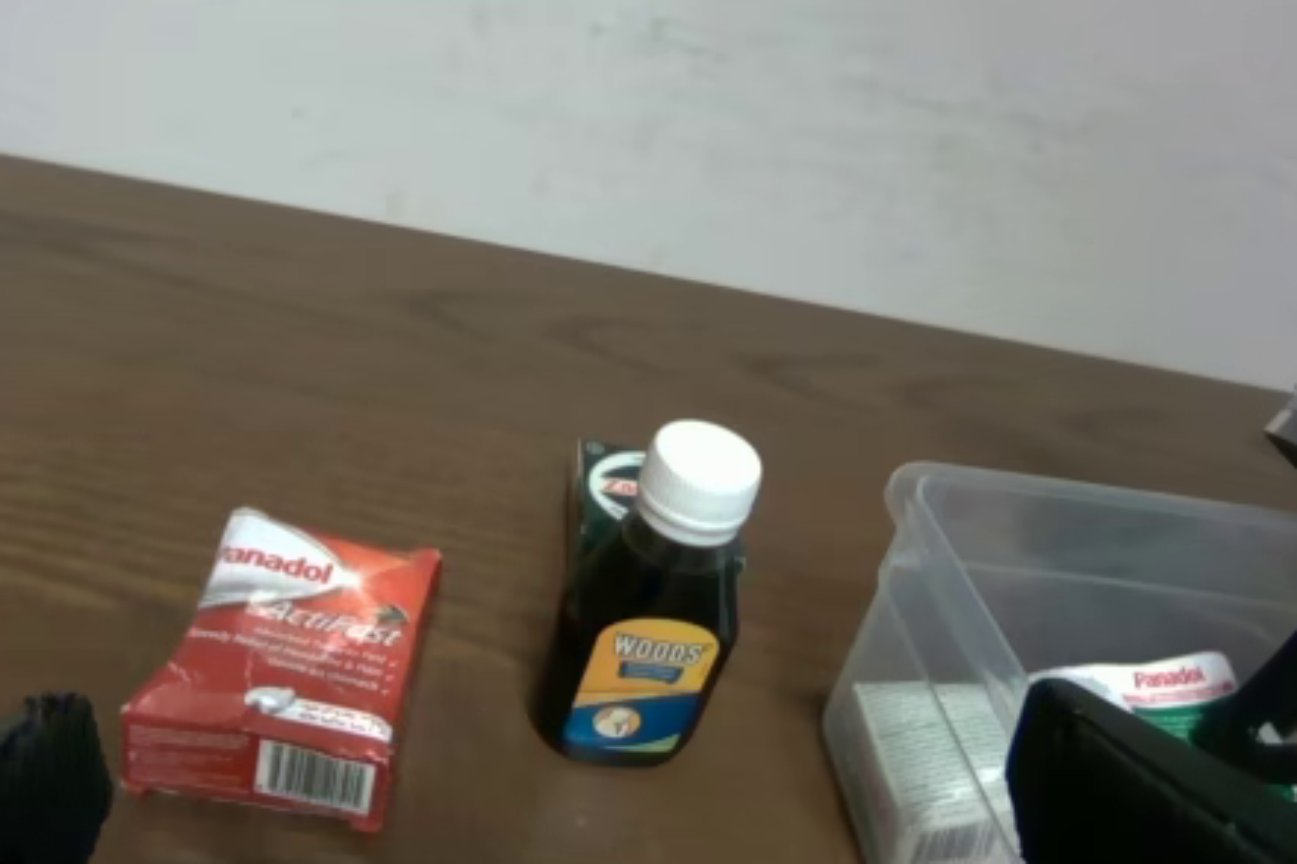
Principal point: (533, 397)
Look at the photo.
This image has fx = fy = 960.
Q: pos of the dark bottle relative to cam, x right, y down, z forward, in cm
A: (3.1, 5.5, 25.8)
